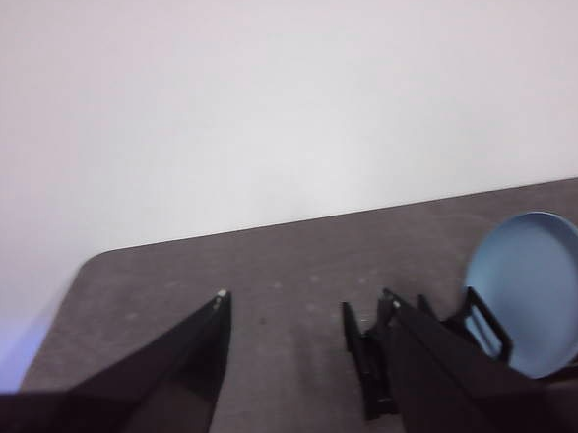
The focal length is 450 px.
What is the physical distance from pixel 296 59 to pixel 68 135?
0.422m

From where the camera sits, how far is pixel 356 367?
585mm

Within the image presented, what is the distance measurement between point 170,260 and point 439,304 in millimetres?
495

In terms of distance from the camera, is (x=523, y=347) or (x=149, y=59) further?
(x=149, y=59)

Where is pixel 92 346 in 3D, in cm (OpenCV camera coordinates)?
(-29.5, 19.6, 68.6)

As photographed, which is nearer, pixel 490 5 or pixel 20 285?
pixel 490 5

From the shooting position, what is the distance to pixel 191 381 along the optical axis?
0.095 m

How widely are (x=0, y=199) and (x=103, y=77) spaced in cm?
31.0

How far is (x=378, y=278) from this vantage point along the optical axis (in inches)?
29.20

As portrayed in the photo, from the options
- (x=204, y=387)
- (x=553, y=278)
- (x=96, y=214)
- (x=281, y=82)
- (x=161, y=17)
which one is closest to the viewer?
(x=204, y=387)

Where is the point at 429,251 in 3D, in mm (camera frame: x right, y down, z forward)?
(251, 62, 788)

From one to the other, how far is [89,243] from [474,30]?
32.52 inches

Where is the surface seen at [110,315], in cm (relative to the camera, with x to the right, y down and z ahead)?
(-29.0, 16.1, 74.4)

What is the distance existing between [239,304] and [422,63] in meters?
0.532

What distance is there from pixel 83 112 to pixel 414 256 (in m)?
0.626

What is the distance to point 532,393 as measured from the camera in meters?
0.060

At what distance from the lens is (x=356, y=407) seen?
53.9cm

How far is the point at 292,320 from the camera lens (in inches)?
26.90

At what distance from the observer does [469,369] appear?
3.30 inches

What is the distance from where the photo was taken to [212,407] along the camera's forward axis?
0.108m

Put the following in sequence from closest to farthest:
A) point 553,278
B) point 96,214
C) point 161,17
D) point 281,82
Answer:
1. point 553,278
2. point 161,17
3. point 281,82
4. point 96,214

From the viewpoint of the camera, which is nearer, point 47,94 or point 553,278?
point 553,278

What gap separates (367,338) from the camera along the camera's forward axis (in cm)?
59.5
